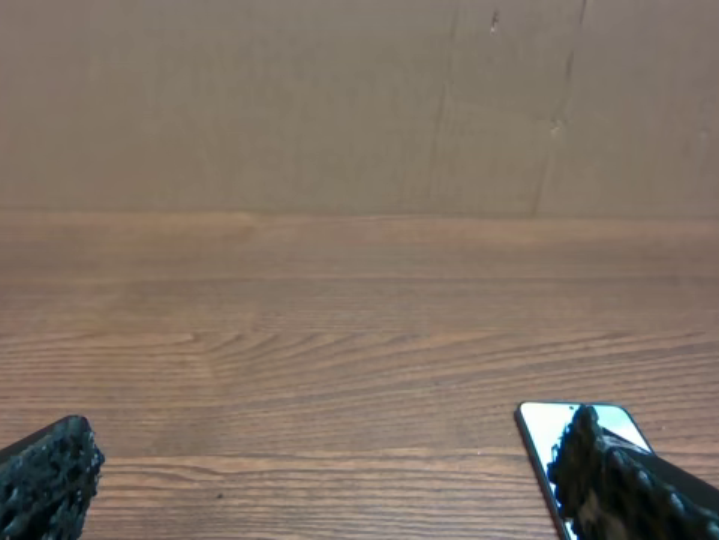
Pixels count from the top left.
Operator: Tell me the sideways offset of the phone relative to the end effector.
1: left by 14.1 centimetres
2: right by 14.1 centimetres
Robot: 2
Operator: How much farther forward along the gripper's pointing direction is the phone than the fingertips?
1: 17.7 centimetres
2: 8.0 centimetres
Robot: 1
